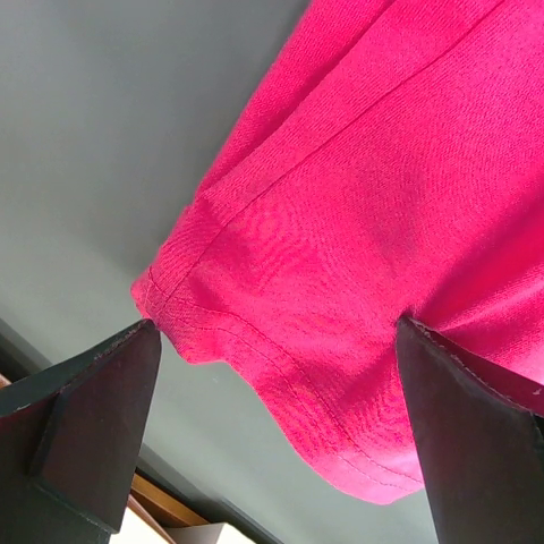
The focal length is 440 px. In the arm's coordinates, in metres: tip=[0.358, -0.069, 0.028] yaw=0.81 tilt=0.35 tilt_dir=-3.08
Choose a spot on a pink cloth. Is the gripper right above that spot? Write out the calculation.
Pink cloth: pixel (424, 161)
Going straight down, the gripper lands at: (276, 329)
Gap right in the image ≈ 0.037 m
Gap up in the image ≈ 0.061 m
Image right, in the arm's axes = (cos(yaw), sin(yaw)) = (cos(0.81), sin(0.81)) = (0.689, 0.724)
Image up, in the arm's axes = (-sin(yaw), cos(yaw)) = (-0.724, 0.689)
Move = gap right * image right + gap up * image up = 0.037 * (0.689, 0.724) + 0.061 * (-0.724, 0.689) = (-0.019, 0.069) m
New position = tip + move = (0.358, -0.069) + (-0.019, 0.069) = (0.339, 0.000) m
Length of the move = sqrt((-0.019)^2 + 0.069^2) = 0.072 m
Lined up (within 0.02 m)? 0.072 >= 0.02, so no
